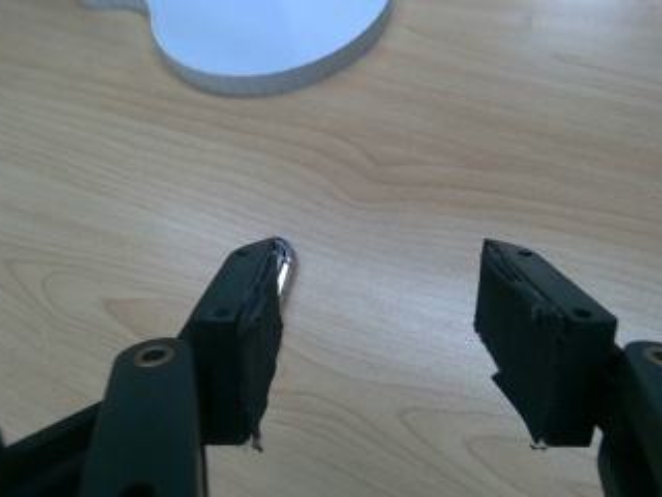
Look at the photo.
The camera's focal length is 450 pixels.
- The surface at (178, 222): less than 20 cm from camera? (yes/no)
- no
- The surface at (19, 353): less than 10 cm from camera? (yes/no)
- no
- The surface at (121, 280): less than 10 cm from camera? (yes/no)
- no
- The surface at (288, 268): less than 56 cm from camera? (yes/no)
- yes
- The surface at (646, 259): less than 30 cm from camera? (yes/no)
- yes
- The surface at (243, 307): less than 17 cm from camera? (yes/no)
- yes
